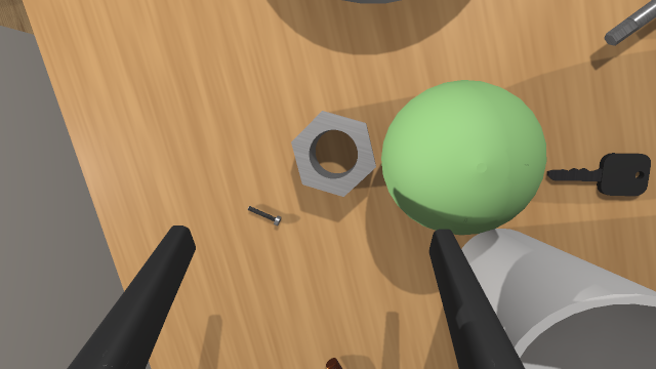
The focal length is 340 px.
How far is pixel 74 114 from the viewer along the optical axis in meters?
0.21

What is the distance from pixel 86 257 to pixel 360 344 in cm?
59.3

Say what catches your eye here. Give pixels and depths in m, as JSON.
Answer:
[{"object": "bolt", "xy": [265, 215], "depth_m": 0.198}, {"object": "cup", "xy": [556, 292], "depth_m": 0.105}, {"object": "key", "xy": [612, 174], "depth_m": 0.173}, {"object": "nut", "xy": [312, 164], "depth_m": 0.175}, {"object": "ball", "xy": [463, 157], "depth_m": 0.120}]

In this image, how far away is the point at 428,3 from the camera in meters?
0.17

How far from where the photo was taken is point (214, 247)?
210 mm

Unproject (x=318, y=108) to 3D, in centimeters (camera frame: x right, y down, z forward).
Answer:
(-0.5, -4.2, 18.8)

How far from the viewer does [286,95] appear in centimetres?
18.9

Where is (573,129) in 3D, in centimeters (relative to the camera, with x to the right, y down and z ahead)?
(12.5, -2.8, 17.5)

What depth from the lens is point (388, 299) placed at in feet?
0.66

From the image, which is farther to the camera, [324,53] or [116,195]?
[116,195]

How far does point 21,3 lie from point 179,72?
4.004ft

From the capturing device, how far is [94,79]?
201 mm

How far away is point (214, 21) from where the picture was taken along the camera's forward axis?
0.614 feet

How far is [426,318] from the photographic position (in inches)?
7.92

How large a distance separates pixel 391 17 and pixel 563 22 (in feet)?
0.27

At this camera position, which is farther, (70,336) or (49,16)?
(70,336)

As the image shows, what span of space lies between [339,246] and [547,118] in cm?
12.9

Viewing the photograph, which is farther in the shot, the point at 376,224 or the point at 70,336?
the point at 70,336
